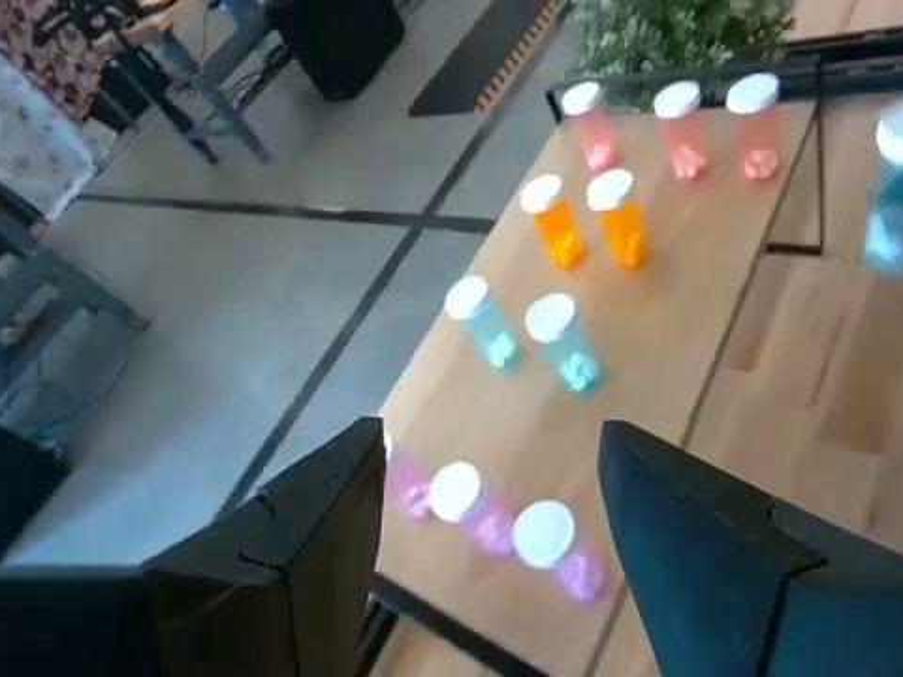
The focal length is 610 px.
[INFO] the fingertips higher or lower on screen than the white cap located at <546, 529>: higher
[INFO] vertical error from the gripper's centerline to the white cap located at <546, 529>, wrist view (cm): down 10.2
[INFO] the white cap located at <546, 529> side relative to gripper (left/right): right
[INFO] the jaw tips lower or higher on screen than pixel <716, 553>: higher
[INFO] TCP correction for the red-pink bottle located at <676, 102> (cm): right 13.1, up 6.8
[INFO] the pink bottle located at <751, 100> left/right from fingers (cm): right 16.5
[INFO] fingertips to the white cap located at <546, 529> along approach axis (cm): 11.3
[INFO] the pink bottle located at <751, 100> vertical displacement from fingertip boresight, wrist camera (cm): up 6.8
